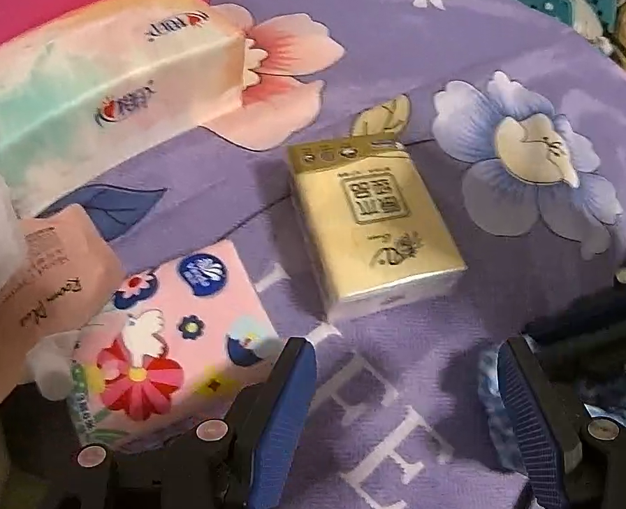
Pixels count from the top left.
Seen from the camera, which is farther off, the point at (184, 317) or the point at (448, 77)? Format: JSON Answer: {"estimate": "point at (448, 77)"}
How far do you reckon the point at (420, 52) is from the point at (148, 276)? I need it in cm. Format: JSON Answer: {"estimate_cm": 23.5}
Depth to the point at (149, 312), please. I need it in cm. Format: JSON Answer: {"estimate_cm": 13.1}
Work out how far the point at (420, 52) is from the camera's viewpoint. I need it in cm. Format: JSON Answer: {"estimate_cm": 26.9}
